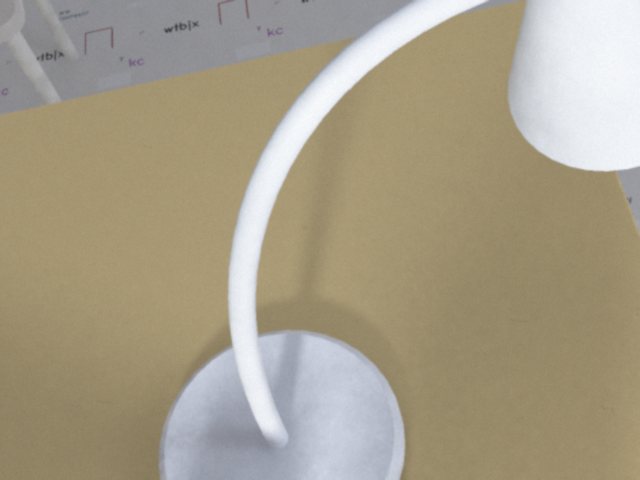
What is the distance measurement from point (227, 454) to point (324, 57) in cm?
33.1

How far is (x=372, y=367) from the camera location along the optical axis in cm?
60.9

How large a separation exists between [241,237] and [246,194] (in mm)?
22

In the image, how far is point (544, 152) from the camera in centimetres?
47.2

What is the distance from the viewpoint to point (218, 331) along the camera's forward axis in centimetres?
65.9

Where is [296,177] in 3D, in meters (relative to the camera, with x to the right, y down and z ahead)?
(-0.017, -0.045, 0.716)

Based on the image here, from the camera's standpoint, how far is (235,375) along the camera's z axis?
619 mm

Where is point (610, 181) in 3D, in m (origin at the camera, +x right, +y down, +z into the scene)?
(0.196, -0.040, 0.668)

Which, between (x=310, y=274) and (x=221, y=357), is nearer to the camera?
(x=221, y=357)

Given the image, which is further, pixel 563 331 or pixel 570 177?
pixel 570 177

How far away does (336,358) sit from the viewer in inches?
24.15

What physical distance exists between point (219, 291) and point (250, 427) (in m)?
0.11

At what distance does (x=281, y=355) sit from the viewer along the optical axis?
621 millimetres

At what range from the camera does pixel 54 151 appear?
0.77 meters

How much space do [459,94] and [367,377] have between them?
241 mm

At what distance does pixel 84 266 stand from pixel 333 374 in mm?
211

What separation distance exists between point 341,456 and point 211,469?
0.08 meters

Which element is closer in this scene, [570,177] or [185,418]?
[185,418]

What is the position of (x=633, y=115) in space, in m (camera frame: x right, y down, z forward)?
(0.137, -0.054, 0.432)

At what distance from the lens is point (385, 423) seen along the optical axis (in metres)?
0.58

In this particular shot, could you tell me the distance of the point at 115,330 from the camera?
673 mm
